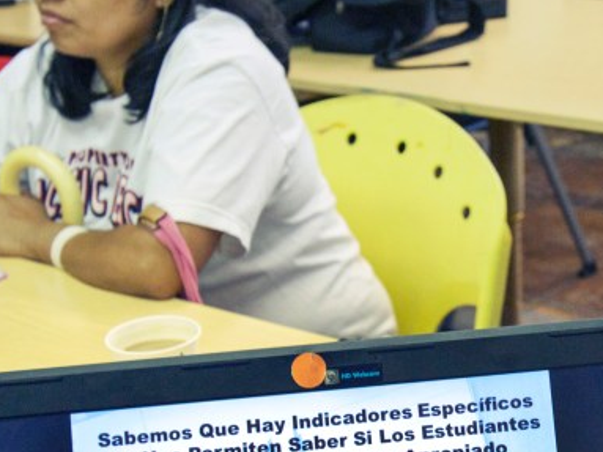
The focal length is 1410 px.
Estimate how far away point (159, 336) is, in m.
1.509
